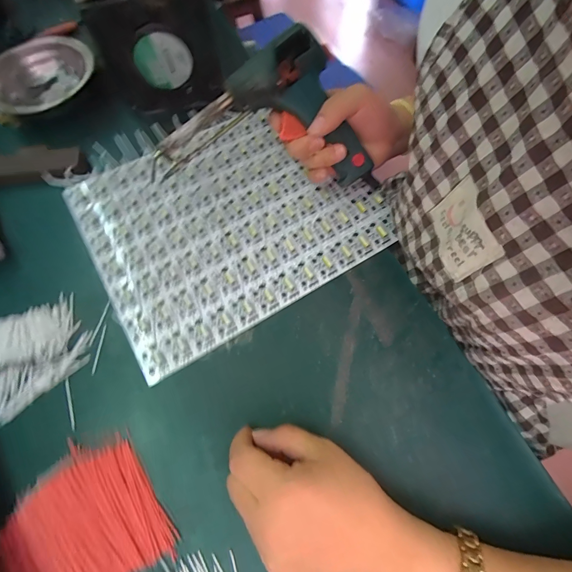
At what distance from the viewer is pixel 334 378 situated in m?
0.287

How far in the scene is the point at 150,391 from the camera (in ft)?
0.924

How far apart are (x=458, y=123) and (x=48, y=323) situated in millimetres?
366

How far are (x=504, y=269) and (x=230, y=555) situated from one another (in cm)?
26.2

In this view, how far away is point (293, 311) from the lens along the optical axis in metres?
0.309

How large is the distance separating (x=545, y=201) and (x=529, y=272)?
38 millimetres

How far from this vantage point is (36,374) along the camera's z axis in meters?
0.284

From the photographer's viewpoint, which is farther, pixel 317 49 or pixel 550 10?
pixel 317 49

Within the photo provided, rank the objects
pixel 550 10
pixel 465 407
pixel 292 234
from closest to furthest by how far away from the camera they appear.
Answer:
pixel 550 10 < pixel 465 407 < pixel 292 234

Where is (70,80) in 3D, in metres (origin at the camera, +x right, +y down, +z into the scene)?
(-0.288, -0.274, 0.444)

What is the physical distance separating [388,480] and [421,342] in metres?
0.114

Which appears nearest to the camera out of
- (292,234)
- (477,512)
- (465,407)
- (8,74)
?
(477,512)

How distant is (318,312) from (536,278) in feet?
0.556

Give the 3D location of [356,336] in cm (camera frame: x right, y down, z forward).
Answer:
(6.4, 4.5, 29.9)

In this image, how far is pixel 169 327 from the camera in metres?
0.301

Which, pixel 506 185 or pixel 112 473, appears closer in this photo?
pixel 506 185

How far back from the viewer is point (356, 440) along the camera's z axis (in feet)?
0.869

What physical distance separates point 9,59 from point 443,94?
50.8cm

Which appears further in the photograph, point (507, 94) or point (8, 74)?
point (8, 74)

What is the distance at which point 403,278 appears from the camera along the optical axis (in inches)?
12.98

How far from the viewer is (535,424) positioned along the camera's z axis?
294 mm

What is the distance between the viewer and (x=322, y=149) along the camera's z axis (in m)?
0.312

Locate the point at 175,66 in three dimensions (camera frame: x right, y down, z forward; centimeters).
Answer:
(-12.4, -24.5, 37.2)
